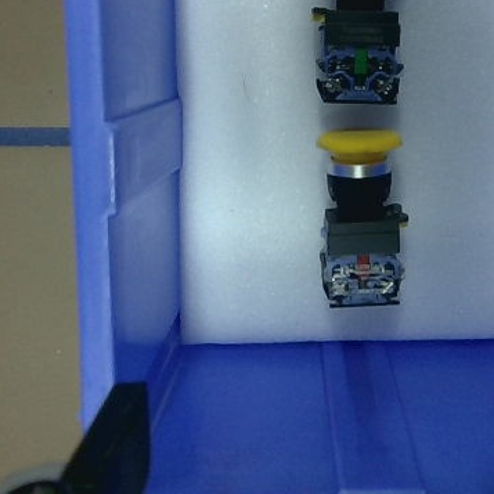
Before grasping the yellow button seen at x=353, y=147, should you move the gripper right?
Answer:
Yep.
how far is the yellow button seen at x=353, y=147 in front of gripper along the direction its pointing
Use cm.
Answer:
12.7 cm.
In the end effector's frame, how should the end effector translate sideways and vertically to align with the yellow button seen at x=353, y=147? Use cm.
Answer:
Right 1.0 cm / up 5.1 cm.
